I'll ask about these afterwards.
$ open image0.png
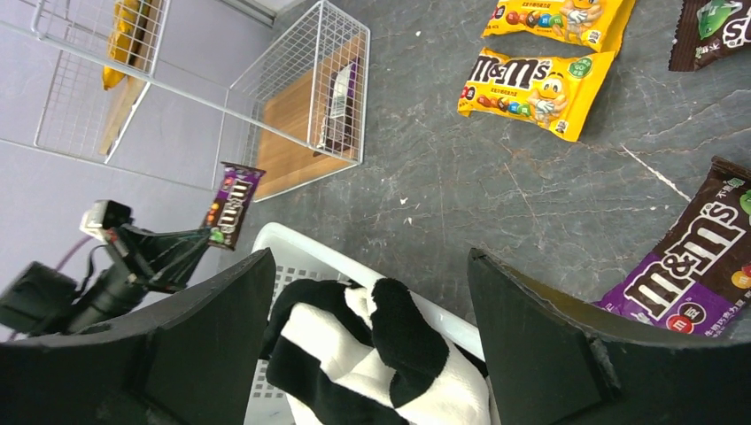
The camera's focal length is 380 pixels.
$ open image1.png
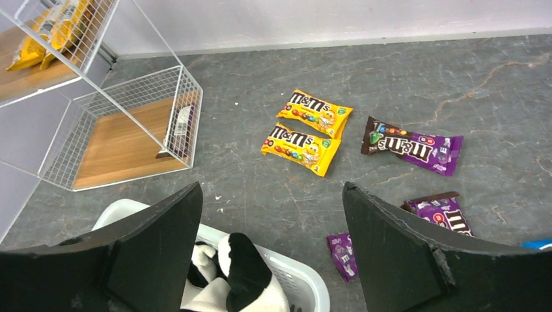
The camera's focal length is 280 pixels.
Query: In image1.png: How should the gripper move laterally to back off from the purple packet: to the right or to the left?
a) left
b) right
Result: a) left
